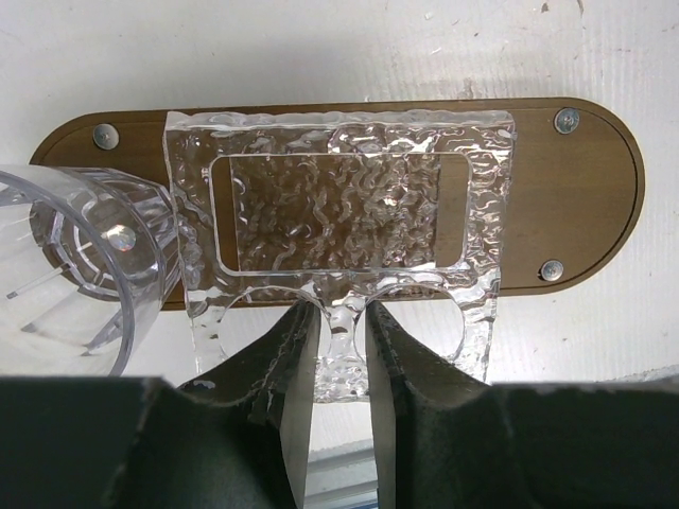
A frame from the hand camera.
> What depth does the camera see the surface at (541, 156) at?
20.1 centimeters
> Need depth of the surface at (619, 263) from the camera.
24.8 centimeters
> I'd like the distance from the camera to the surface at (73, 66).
20.6 centimeters
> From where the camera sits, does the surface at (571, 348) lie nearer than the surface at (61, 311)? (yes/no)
no
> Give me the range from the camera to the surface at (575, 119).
19.6 centimeters
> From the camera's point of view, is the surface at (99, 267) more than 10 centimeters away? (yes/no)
yes
